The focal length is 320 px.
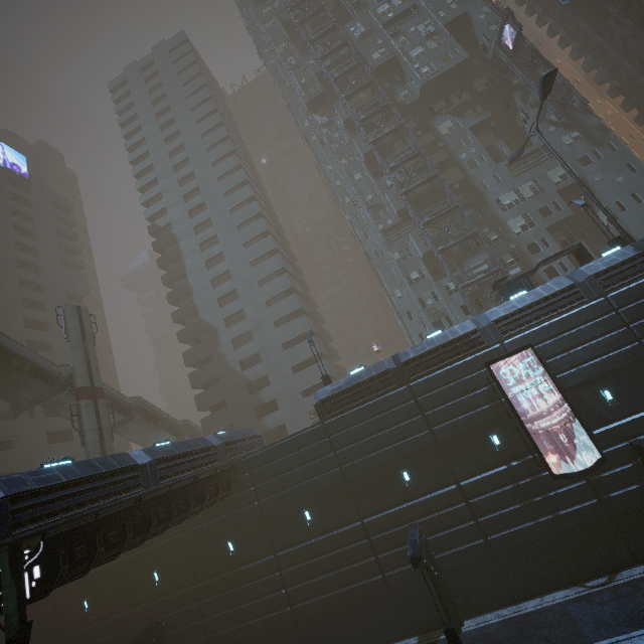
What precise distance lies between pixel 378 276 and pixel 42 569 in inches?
1667

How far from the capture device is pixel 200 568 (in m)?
21.2

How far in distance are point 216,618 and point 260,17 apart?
7418cm

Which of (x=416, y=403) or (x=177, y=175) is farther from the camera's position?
(x=177, y=175)

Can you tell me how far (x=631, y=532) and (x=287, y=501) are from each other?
59.1 feet

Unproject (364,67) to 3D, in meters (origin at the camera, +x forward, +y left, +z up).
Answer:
(40.78, -5.42, 32.18)

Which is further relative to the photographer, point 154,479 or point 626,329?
point 626,329

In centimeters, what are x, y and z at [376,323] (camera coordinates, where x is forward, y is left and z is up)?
(6869, -1170, -32)

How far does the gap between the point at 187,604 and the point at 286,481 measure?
1022 cm

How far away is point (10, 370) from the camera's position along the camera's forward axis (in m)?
25.1

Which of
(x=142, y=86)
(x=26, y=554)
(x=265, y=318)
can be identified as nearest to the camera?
(x=26, y=554)

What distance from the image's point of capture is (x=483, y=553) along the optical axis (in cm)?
1706

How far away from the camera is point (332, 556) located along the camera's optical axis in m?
19.0

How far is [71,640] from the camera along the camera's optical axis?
22.4 m

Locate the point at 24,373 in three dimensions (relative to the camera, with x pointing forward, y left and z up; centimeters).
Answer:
(2555, 2359, -411)

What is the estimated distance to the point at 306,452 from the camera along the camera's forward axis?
816 inches

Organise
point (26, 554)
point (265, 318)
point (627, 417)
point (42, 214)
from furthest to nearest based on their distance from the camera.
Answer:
point (42, 214) → point (265, 318) → point (627, 417) → point (26, 554)

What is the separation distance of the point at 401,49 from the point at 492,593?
52084 millimetres

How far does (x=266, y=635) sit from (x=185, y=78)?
70.5m

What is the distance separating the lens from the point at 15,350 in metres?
25.1

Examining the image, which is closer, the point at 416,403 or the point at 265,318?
the point at 416,403

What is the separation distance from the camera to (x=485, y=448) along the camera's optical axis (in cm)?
1825

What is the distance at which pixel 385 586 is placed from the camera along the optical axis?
18016 millimetres
